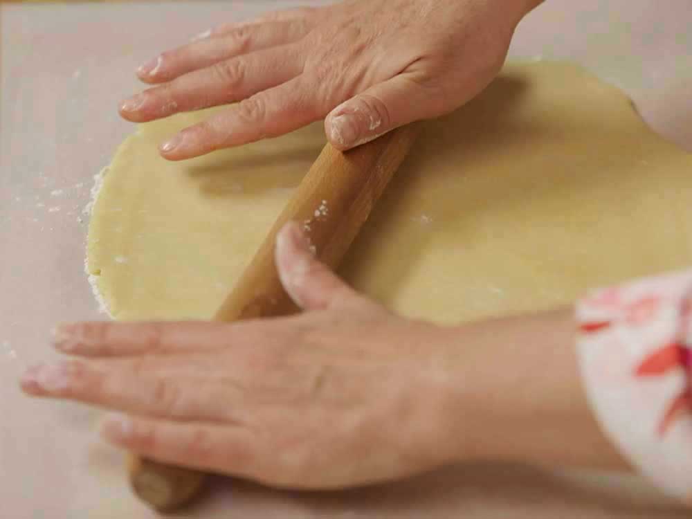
Let me know whether the wooden rolling pin seen at (261, 284) exceeds 3 in in width. Return a boolean.
False
Camera distance of the wooden rolling pin seen at (261, 284)?
21.1 in.
